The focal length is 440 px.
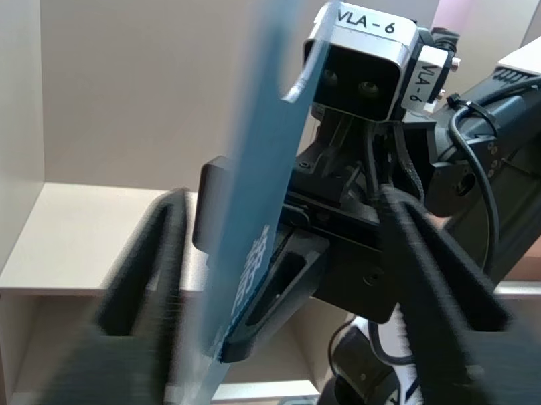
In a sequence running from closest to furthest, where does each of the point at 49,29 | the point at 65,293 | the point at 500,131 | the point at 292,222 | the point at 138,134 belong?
the point at 292,222
the point at 500,131
the point at 65,293
the point at 49,29
the point at 138,134

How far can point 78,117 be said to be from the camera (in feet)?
3.89

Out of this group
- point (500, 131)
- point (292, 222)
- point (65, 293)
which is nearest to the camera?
point (292, 222)

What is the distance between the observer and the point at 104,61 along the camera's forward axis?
114.2cm

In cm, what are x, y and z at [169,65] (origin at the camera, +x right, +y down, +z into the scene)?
(-27.5, -37.3, 118.7)

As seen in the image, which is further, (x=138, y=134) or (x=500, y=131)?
(x=138, y=134)

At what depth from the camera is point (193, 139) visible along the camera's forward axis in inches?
51.00

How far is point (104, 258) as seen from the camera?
3.201 ft

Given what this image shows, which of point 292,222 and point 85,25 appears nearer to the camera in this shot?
point 292,222

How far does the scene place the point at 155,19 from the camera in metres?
1.13

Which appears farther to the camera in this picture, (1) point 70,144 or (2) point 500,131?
(1) point 70,144

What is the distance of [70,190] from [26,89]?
0.32 m

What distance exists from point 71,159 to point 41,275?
1.524 feet

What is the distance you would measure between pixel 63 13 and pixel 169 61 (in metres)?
0.28

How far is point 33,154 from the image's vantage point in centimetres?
109.1

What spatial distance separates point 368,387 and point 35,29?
109.4 centimetres

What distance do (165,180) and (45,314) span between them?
51.7cm

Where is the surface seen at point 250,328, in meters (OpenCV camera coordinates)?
(-0.008, 0.050, 0.169)

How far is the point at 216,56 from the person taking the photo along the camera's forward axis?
1209 millimetres

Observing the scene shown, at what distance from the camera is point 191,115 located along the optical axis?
1264 mm

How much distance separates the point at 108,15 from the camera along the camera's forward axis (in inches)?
43.23

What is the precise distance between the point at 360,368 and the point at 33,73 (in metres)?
1.04

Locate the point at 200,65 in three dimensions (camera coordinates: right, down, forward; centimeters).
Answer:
(-19.4, -37.7, 120.7)
